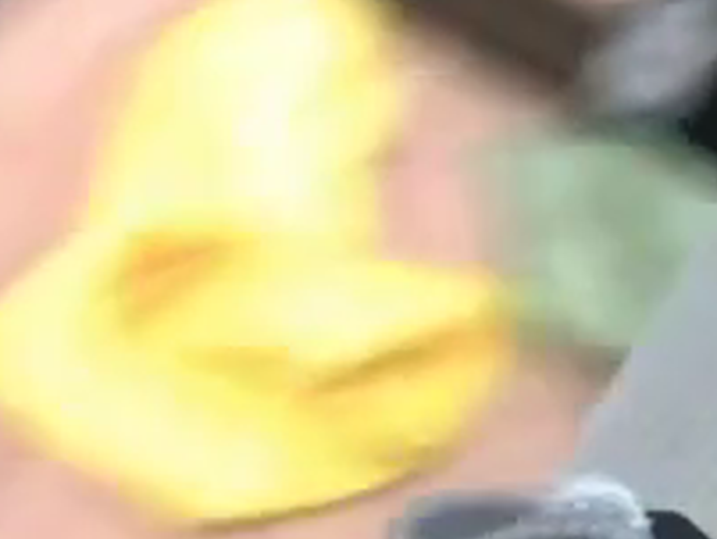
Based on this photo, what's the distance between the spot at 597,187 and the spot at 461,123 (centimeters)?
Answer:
Around 8.2 centimeters.
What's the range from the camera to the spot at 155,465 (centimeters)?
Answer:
Around 48.5 centimeters.
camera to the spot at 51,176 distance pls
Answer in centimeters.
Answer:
Around 55.7 centimeters.
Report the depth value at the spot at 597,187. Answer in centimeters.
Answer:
Around 61.3 centimeters.
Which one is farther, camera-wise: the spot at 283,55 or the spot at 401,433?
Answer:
The spot at 283,55.
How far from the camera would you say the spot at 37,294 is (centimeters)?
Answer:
Around 51.3 centimeters.
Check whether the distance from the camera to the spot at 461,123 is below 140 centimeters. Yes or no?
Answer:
Yes.
